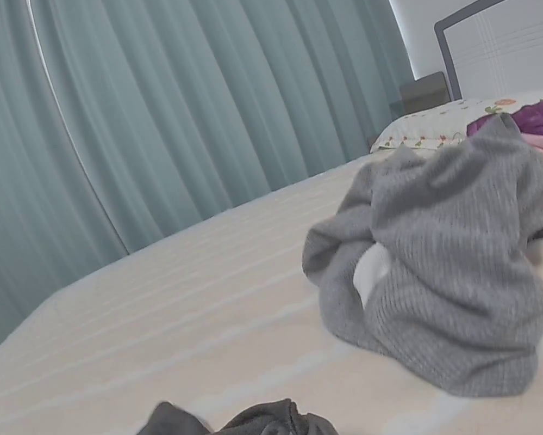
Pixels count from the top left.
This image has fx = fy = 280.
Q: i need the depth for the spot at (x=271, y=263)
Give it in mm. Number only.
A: 378
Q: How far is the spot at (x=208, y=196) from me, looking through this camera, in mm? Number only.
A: 1360
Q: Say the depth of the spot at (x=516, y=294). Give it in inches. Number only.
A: 3.5
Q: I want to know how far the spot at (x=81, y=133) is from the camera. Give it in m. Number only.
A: 1.246
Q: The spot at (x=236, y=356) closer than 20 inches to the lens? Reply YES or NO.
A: YES
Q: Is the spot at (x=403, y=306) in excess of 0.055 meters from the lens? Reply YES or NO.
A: YES
